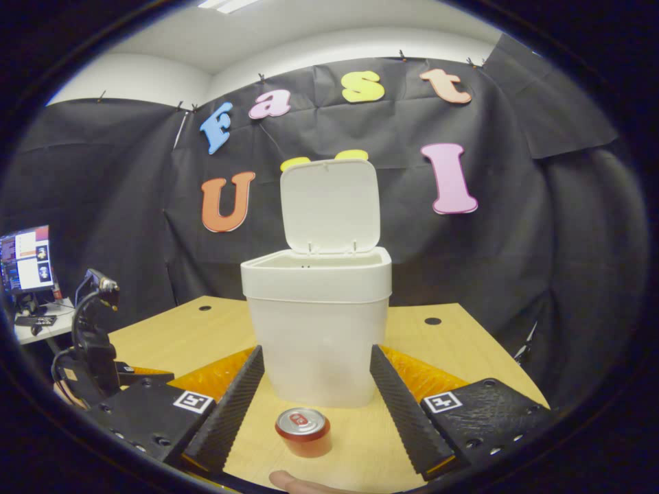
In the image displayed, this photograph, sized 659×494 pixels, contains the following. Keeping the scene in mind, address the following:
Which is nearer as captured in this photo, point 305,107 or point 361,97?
point 361,97

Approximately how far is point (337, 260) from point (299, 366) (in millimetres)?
225

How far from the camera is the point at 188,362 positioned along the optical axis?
1.248 feet

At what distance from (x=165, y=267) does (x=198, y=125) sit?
98.2 centimetres

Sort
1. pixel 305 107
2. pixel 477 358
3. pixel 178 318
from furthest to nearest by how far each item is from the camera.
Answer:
pixel 305 107 > pixel 178 318 > pixel 477 358

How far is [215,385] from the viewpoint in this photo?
78 millimetres

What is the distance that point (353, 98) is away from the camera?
0.746 meters

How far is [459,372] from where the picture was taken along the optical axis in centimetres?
31.9

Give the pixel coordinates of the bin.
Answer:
(318,322)

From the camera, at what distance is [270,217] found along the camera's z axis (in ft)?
2.830

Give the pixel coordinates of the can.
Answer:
[303,431]

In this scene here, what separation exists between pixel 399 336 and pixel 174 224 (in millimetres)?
1182

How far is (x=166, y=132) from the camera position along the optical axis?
0.864 meters

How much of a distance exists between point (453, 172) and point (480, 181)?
0.373ft

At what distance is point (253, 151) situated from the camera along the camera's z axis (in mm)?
881

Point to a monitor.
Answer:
[27, 261]

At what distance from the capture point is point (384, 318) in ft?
0.792

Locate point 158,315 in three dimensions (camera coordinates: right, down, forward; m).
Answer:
(-0.686, 0.309, 0.637)

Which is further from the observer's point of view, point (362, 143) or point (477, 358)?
point (362, 143)

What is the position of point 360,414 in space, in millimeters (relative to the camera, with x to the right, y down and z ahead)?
(55, 312, 256)
